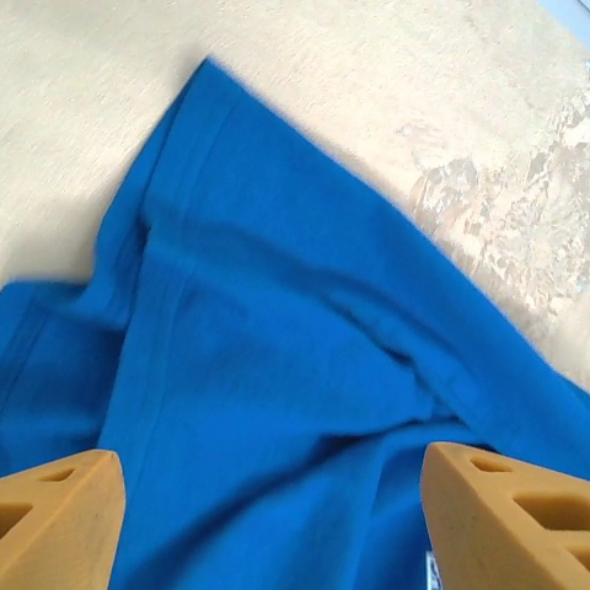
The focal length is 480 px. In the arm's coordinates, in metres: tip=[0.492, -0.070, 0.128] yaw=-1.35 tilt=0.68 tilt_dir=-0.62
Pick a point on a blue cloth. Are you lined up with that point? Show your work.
Blue cloth: pixel (271, 343)
Spot straight below the gripper: (138, 381)
Error right in the image ≈ 0.054 m
Error up in the image ≈ 0.011 m
Image right, in the arm's axes = (cos(yaw), sin(yaw)) = (cos(-1.35), sin(-1.35)) = (0.219, -0.976)
Image up, in the arm's axes = (-sin(yaw), cos(yaw)) = (0.976, 0.219)
Move = error right × image right + error up × image up = 0.054 × (0.219, -0.976) + 0.011 × (0.976, 0.219) = (0.023, -0.050) m
New position = tip + move = (0.492, -0.070) + (0.023, -0.050) = (0.515, -0.120) m
Length of the move = √(0.023² + (-0.050)²) = 0.055 m
Lined up (within 0.02 m)? 0.055 ≥ 0.02, so no
